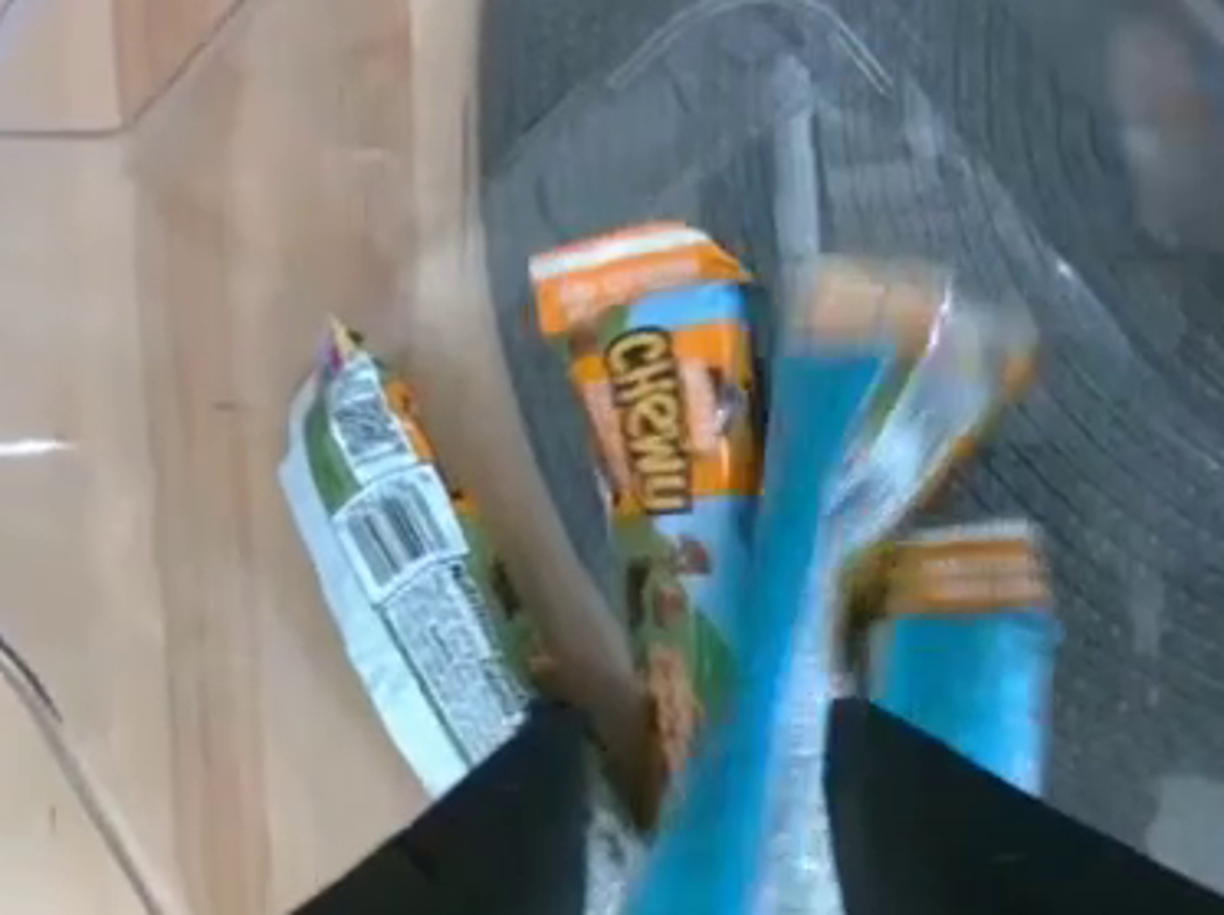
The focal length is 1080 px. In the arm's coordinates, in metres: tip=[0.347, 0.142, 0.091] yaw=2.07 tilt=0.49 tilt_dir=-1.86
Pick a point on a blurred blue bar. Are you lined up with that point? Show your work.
Blurred blue bar: pixel (769, 647)
Going straight down, the gripper lands at: (855, 676)
Gap right in the image: about -0.012 m
Gap up in the image: about 0.005 m
Image right, in the arm's axes = (cos(yaw), sin(yaw)) = (cos(2.07), sin(2.07)) = (-0.479, 0.878)
Image up, in the arm's axes = (-sin(yaw), cos(yaw)) = (-0.878, -0.479)
Move = gap right * image right + gap up * image up = -0.012 * (-0.479, 0.878) + 0.005 * (-0.878, -0.479) = (0.001, -0.013) m
New position = tip + move = (0.347, 0.142) + (0.001, -0.013) = (0.348, 0.129) m
Length of the move = sqrt(0.001^2 + (-0.013)^2) = 0.013 m
Lined up (within 0.02 m)? 0.013 < 0.02, so yes
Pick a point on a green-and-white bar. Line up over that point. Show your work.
Green-and-white bar: pixel (405, 565)
Going straight down, the gripper lands at: (855, 676)
Gap right in the image: about -0.080 m
Gap up in the image: about 0.019 m
Image right, in the arm's axes = (cos(yaw), sin(yaw)) = (cos(2.07), sin(2.07)) = (-0.479, 0.878)
Image up, in the arm's axes = (-sin(yaw), cos(yaw)) = (-0.878, -0.479)
Move = gap right * image right + gap up * image up = -0.080 * (-0.479, 0.878) + 0.019 * (-0.878, -0.479) = (0.022, -0.079) m
New position = tip + move = (0.347, 0.142) + (0.022, -0.079) = (0.369, 0.063) m
Length of the move = sqrt(0.022^2 + (-0.079)^2) = 0.082 m
Already lined up (within 0.02 m)? 0.082 >= 0.02, so no
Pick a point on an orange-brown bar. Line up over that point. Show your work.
Orange-brown bar: pixel (644, 405)
Going straight down, the gripper lands at: (855, 676)
Gap right in the image: about -0.036 m
Gap up in the image: about 0.047 m
Image right, in the arm's axes = (cos(yaw), sin(yaw)) = (cos(2.07), sin(2.07)) = (-0.479, 0.878)
Image up, in the arm's axes = (-sin(yaw), cos(yaw)) = (-0.878, -0.479)
Move = gap right * image right + gap up * image up = -0.036 * (-0.479, 0.878) + 0.047 * (-0.878, -0.479) = (-0.024, -0.054) m
New position = tip + move = (0.347, 0.142) + (-0.024, -0.054) = (0.323, 0.088) m
Length of the move = sqrt((-0.024)^2 + (-0.054)^2) = 0.059 m
Already lined up (within 0.02 m)? 0.059 >= 0.02, so no
